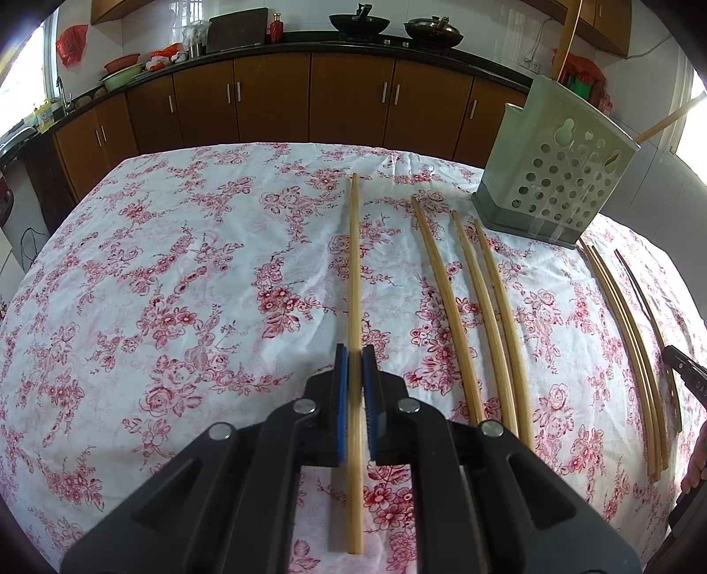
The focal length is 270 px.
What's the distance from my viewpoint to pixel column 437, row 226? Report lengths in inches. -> 8 inches
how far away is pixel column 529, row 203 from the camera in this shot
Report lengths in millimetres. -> 188 millimetres
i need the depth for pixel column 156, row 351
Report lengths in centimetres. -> 12 centimetres
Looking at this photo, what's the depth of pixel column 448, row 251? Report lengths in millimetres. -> 185 millimetres
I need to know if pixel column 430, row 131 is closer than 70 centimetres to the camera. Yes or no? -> no
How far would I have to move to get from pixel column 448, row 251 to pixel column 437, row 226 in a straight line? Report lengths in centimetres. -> 3 centimetres
